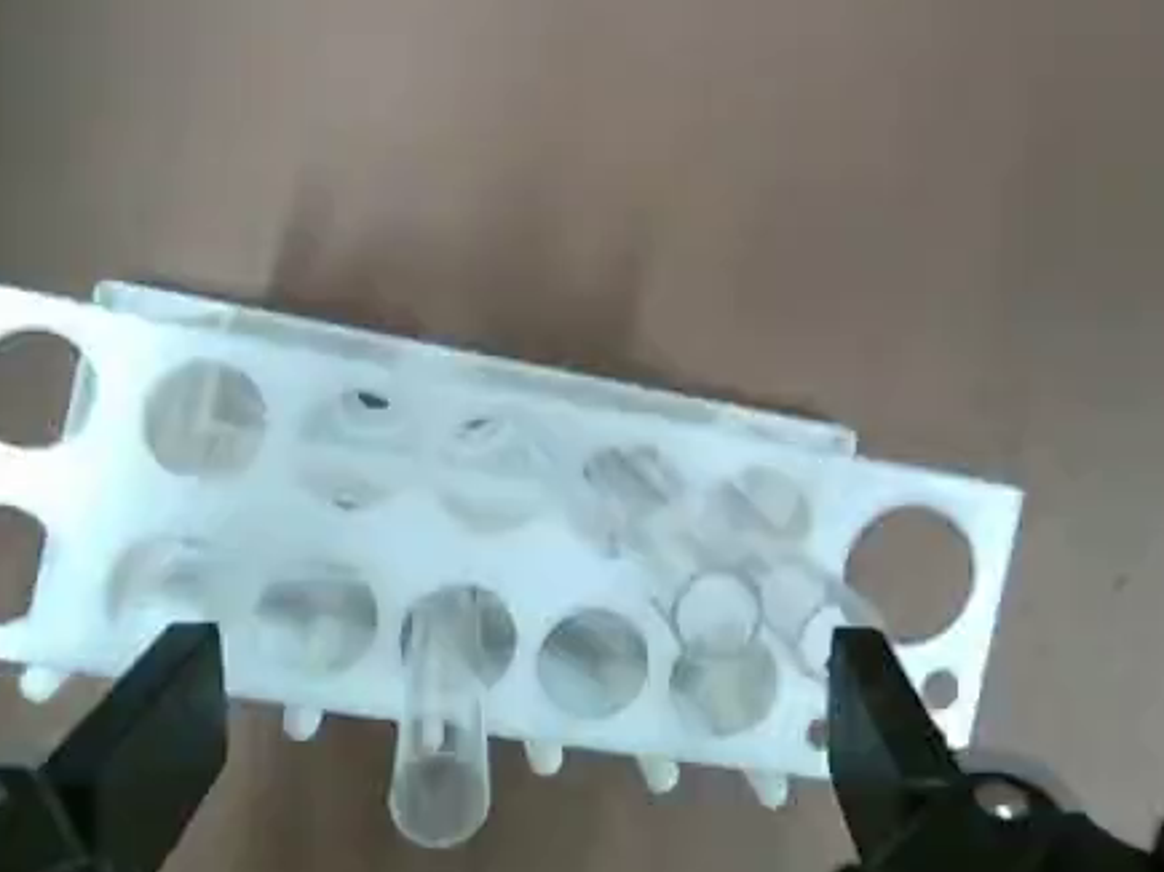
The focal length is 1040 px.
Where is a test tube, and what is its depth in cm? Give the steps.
Location: (437, 798)
Edge pixels: (402, 718), (482, 718)
Apparent span = 482 − 402 = 80 px
Real span ≈ 1.4 cm
Distance from the camera = focal length × real span ÷ apparent span = 1040 × 1.4 ÷ 80 = 18.2 cm
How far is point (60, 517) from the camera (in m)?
0.193
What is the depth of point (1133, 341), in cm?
33.7
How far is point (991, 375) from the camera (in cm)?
32.9
